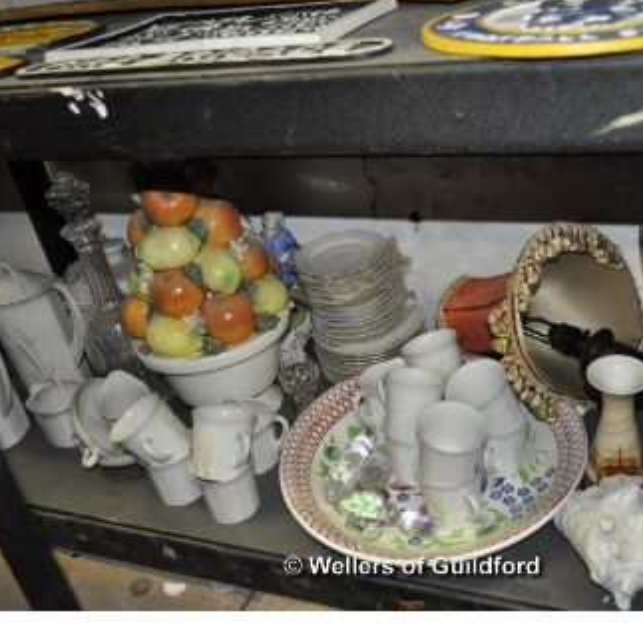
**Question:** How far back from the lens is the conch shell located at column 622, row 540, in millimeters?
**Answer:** I'd estimate 1163 millimeters.

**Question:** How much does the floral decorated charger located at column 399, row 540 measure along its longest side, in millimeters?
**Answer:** About 360 millimeters, I think.

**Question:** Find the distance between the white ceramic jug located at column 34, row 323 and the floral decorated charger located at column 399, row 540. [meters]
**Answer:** The distance is about 0.664 meters.

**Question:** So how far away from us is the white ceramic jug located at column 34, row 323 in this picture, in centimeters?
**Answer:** About 154.4 centimeters from the camera.

